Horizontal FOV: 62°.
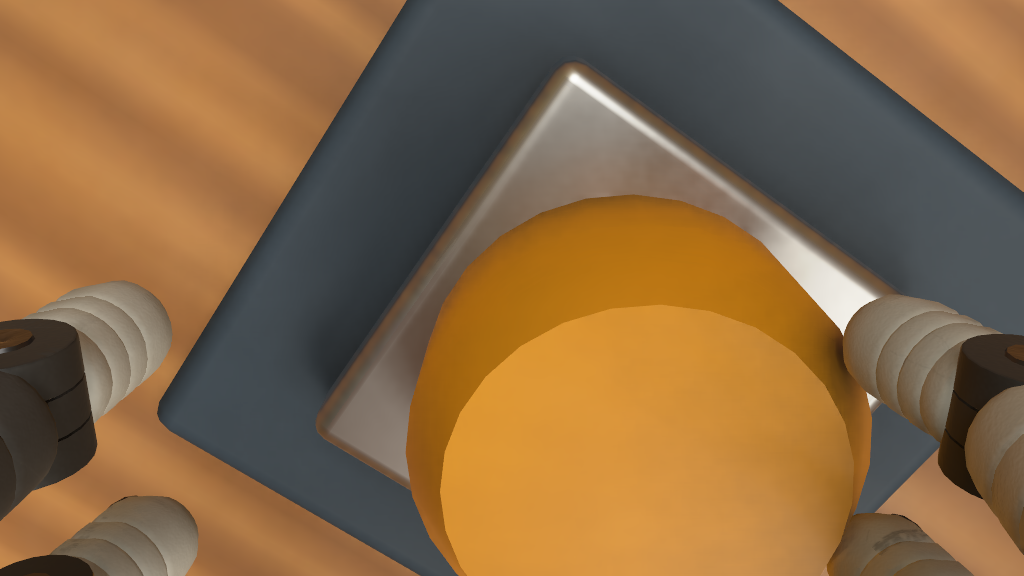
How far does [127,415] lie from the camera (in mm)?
193

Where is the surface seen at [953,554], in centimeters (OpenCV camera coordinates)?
(10.3, 6.2, 20.0)

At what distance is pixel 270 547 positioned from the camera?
204mm

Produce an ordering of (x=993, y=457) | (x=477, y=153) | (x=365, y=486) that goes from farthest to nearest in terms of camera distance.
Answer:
(x=365, y=486) > (x=477, y=153) > (x=993, y=457)

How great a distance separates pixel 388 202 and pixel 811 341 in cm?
8.7

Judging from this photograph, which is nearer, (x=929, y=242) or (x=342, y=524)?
(x=929, y=242)

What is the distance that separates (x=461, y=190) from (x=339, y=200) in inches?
0.97

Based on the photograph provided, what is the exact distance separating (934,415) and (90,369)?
0.11 m

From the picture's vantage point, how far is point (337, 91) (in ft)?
0.55

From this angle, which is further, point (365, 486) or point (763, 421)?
point (365, 486)

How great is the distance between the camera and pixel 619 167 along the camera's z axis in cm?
15.1

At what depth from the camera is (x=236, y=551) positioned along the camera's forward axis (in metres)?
0.20

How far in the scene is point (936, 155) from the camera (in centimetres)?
16.7

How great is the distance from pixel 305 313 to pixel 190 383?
0.103 feet

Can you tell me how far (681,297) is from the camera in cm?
12.1

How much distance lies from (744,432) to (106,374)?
0.09m

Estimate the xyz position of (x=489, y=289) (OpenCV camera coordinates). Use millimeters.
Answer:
(-3, 0, 131)

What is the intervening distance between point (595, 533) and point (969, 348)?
0.195 feet

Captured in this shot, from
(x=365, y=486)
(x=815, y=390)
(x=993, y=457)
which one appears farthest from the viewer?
(x=365, y=486)

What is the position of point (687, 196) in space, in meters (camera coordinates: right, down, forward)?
(0.031, -0.016, 0.153)

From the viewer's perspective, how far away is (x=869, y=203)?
170 mm

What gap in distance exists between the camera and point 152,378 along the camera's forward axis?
7.46 inches

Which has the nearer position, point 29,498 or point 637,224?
point 637,224
